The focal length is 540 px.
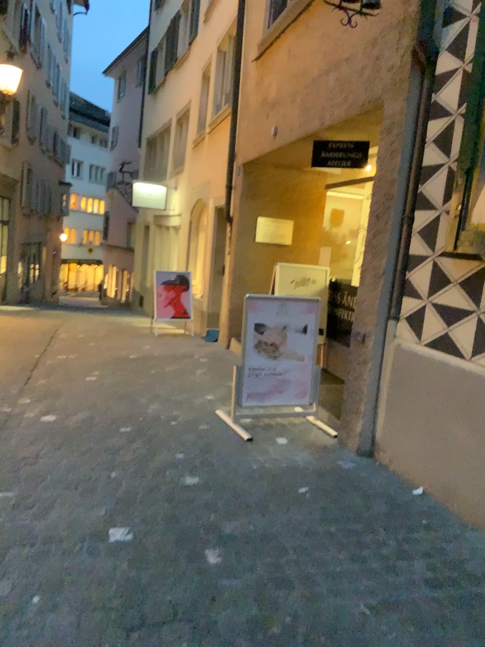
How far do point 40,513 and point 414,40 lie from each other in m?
3.44

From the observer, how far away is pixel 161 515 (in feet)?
8.55

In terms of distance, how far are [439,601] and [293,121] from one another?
4129mm

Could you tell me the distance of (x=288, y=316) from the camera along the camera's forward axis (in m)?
4.16

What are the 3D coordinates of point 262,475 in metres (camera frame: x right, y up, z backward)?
(0.13, -0.95, -3.21)

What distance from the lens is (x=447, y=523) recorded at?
274 centimetres

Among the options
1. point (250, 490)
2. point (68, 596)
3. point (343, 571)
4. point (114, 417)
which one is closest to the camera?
point (68, 596)

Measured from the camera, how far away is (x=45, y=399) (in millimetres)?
4379

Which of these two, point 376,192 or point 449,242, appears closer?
point 449,242

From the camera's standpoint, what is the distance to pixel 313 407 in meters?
4.52

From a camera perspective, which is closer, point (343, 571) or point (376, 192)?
point (343, 571)

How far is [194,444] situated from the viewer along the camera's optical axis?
364 centimetres

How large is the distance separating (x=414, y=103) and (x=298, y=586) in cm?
281

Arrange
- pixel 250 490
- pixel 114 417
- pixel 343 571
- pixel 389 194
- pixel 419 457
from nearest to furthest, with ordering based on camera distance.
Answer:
1. pixel 343 571
2. pixel 250 490
3. pixel 419 457
4. pixel 389 194
5. pixel 114 417

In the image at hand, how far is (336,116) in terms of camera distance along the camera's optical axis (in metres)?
4.34

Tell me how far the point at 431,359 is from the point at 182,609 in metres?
1.96

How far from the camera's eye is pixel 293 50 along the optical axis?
4.96 m

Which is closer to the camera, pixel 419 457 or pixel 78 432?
pixel 419 457

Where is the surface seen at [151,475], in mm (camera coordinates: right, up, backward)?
(-517, -912, -3076)

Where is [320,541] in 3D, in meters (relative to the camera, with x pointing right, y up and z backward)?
(0.37, -1.04, -2.47)

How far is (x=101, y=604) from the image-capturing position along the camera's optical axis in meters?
1.92

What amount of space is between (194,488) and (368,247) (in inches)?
77.3

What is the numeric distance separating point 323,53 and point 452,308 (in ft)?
8.94
